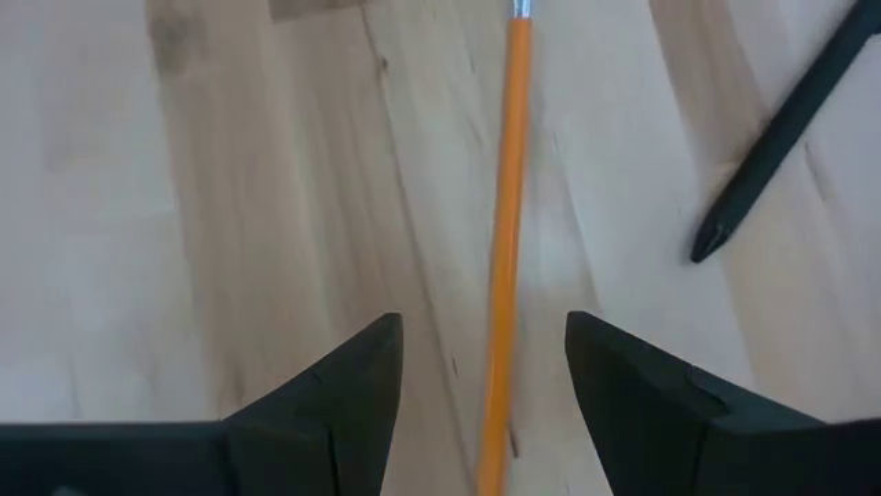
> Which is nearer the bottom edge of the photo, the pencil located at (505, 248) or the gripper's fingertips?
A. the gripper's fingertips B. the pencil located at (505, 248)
A
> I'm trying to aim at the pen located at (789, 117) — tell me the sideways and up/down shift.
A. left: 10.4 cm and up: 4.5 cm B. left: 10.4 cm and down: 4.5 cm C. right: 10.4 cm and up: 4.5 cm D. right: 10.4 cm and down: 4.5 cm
C
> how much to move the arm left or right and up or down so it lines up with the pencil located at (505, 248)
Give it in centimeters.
right: 1.0 cm and up: 0.5 cm
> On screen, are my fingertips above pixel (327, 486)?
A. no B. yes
B
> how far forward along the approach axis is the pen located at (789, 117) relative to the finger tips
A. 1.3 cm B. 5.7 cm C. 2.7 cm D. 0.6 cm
B
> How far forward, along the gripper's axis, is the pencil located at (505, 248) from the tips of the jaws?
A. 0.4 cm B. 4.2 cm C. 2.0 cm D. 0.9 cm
B
